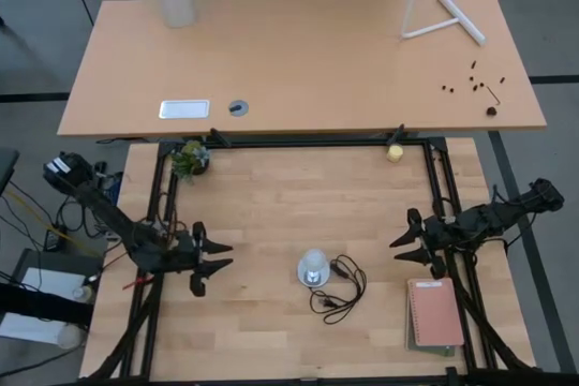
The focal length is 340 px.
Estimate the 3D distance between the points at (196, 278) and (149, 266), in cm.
10.7
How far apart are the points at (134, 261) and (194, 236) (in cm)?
16.3
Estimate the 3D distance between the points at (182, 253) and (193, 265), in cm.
6.2
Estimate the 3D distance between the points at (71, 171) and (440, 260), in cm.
88.1
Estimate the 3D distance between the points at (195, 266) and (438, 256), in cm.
57.8
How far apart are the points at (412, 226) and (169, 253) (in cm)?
61.1
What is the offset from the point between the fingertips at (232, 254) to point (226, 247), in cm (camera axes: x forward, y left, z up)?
0.4, 1.4, 1.9
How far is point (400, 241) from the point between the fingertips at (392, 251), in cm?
3.3
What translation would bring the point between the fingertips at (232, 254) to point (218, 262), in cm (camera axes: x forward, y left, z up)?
-2.6, 2.9, -1.4
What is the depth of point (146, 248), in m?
0.768
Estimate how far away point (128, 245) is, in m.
0.831
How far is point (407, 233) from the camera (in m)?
0.880
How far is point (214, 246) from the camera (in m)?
0.871
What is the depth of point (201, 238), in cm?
88.8
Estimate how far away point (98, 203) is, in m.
0.783
